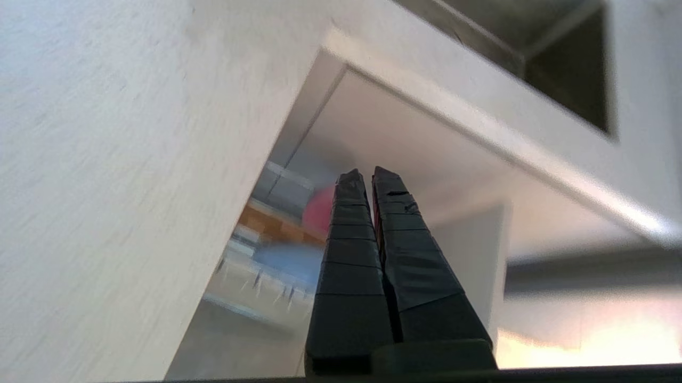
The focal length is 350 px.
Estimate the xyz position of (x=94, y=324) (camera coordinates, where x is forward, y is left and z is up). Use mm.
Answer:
(245, 179, -93)

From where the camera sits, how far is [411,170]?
644 mm

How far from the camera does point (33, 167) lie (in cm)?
26.1

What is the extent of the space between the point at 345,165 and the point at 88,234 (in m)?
0.474

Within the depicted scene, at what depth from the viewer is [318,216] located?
60.2 cm

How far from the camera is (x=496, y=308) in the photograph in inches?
16.98

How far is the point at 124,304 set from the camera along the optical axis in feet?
0.837

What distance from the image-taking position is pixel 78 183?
267mm

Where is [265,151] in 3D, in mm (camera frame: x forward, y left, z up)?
(325, 72, 42)

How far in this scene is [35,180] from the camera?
260 mm

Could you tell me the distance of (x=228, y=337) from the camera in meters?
1.018

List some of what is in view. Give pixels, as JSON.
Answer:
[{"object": "blurred bowl", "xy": [319, 210]}]
